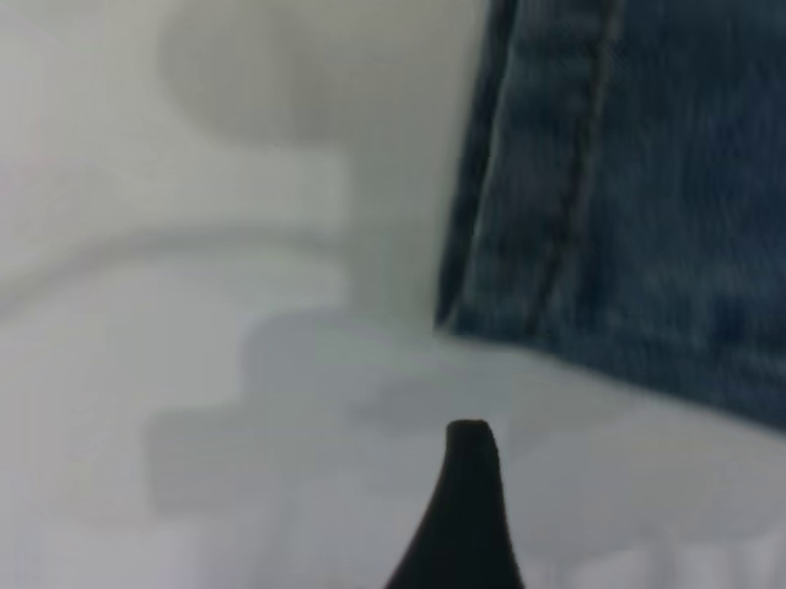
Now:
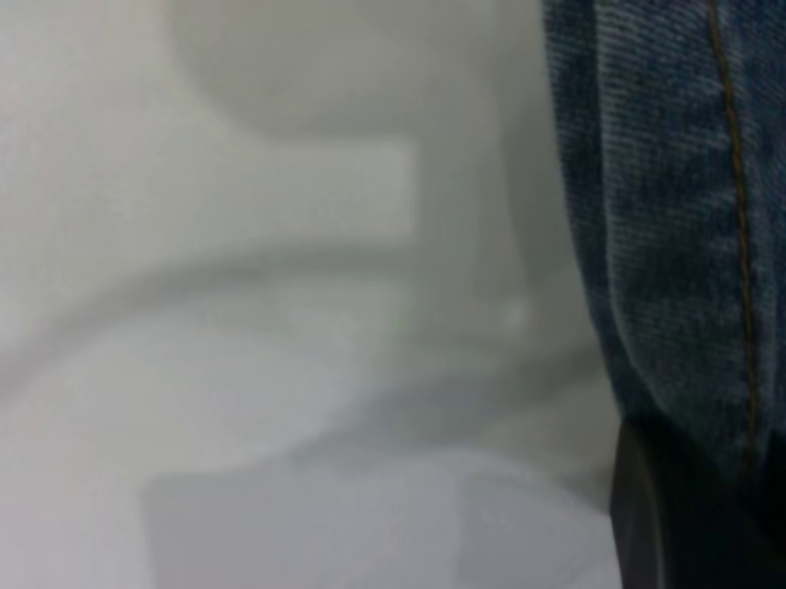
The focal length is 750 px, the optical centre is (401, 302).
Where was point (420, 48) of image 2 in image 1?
out of view
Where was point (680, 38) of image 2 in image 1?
out of view
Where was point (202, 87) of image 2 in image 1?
out of view
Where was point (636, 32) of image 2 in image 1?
out of view
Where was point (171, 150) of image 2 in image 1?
out of view
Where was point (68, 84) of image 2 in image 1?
out of view
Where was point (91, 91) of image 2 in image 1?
out of view
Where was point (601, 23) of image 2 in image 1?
out of view
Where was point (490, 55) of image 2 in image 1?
out of view
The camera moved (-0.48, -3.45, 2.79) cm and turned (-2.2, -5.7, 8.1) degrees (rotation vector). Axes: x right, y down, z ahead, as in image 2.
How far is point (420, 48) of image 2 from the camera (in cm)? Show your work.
Match in image 1: out of view, so can't triangulate
Estimated depth ≈ 10.3 cm
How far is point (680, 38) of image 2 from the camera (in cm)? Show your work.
Match in image 1: out of view, so can't triangulate
Estimated depth ≈ 10.2 cm
